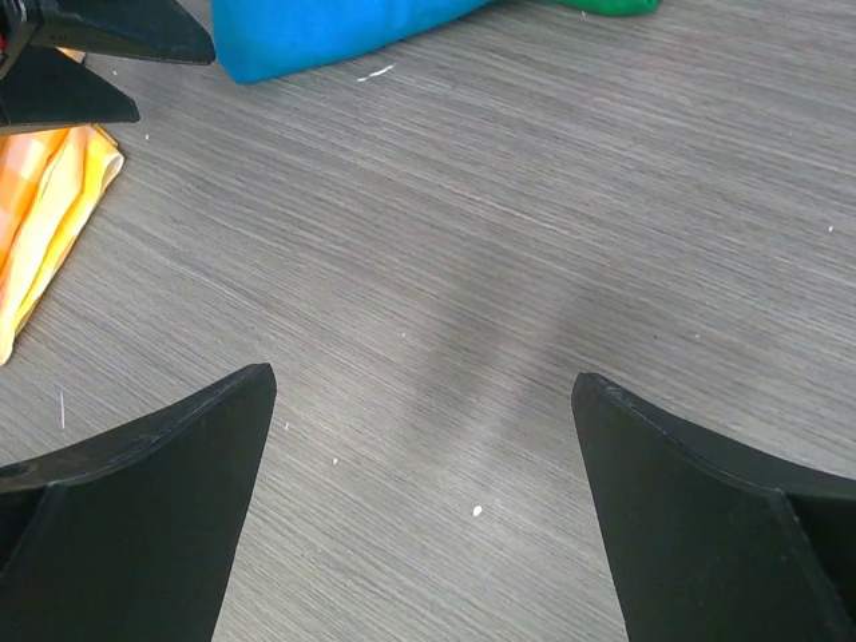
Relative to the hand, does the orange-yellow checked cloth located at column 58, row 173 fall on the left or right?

Left.

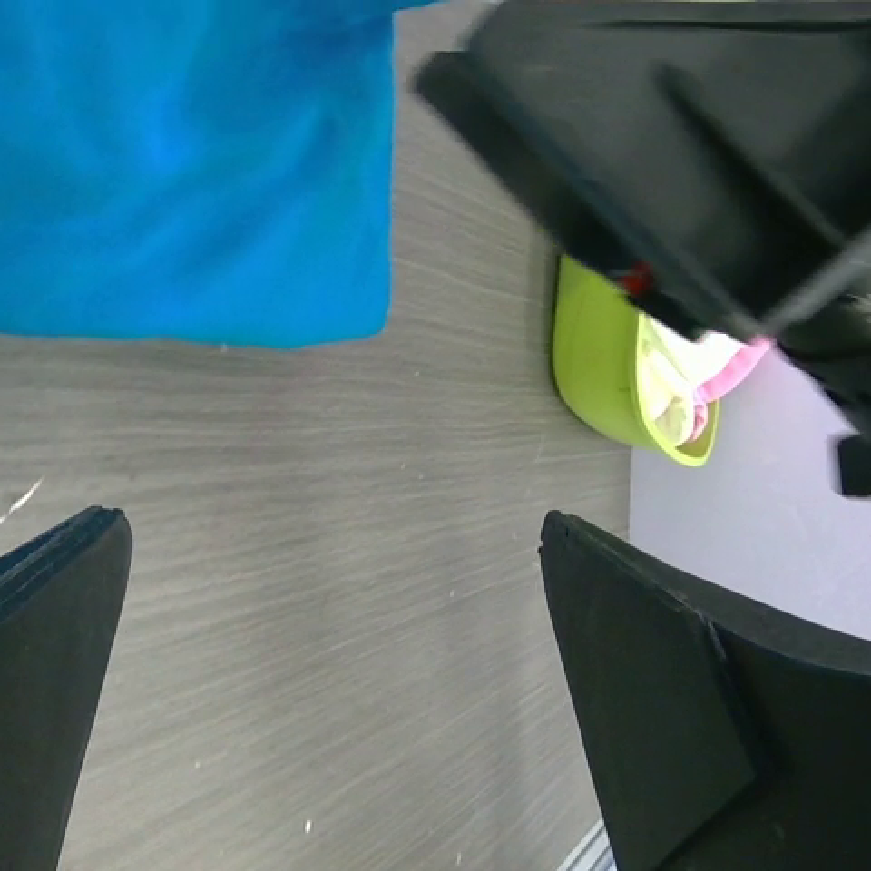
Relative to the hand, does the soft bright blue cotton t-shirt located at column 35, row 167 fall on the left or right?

Left.

